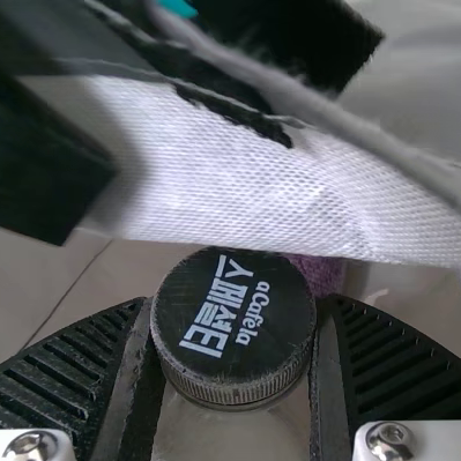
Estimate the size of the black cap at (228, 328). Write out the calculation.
Real size ≈ 3.5 cm
Opposite edges: (152, 322), (312, 336)
Size in the image = sqrt((312 - 152)^2 + (336 - 322)^2) = 161 px
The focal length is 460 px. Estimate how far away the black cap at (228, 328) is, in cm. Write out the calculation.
Depth = focal length * real size / size in the image = 460 * 3.5 / 161 = 10.0 cm
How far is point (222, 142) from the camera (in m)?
0.097
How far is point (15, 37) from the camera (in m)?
0.088
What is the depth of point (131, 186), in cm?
10.4
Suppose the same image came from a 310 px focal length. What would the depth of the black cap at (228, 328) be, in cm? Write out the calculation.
Depth = focal length * real size / size in the image = 310 * 3.5 / 161 = 6.7 cm
